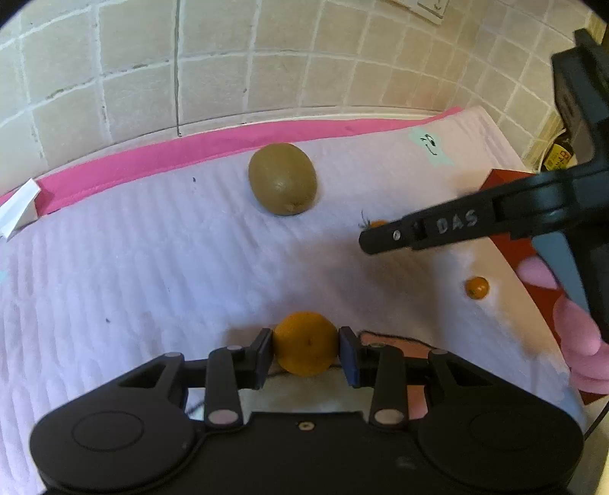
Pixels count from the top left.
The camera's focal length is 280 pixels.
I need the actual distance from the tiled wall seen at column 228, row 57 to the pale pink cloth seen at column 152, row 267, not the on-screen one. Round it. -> Approximately 21 centimetres.
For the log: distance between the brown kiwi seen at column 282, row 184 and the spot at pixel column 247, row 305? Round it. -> Approximately 10 centimetres.
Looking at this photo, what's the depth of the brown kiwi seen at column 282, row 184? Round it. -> Approximately 22 centimetres.
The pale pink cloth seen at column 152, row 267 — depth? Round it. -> Approximately 18 centimetres.
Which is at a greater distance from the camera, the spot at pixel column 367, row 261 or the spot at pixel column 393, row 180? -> The spot at pixel column 393, row 180.
